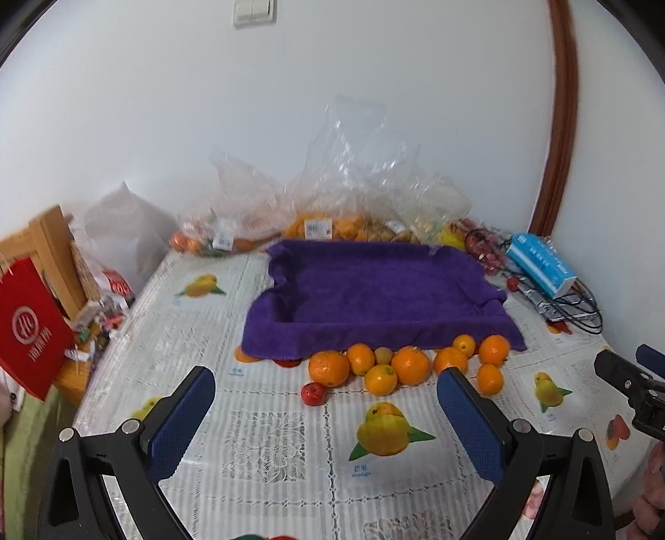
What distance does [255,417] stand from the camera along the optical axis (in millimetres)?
228

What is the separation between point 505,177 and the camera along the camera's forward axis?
0.58 metres

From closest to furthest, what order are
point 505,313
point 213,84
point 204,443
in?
point 204,443 < point 505,313 < point 213,84

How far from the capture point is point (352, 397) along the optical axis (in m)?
0.26

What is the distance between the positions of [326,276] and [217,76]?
0.49 metres

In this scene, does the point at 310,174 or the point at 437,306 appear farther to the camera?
the point at 310,174

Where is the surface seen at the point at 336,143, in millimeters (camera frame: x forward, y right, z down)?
(357, 6, -184)

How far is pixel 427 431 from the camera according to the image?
219mm

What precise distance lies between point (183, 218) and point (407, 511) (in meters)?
0.54

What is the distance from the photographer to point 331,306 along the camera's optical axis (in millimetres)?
369

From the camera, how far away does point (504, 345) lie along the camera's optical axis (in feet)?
0.90

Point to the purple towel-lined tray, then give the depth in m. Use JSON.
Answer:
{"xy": [383, 291], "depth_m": 0.405}

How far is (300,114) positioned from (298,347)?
18.48 inches

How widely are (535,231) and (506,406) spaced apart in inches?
25.28

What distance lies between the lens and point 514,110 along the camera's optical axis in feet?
1.57

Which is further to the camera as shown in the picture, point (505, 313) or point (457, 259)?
point (457, 259)

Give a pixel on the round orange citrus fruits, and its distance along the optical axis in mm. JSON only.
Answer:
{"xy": [411, 364], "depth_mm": 257}

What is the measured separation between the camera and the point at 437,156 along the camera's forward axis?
1.834ft

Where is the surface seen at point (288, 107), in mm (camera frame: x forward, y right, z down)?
(487, -90, -346)

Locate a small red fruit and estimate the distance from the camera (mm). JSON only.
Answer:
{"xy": [313, 394], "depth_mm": 240}
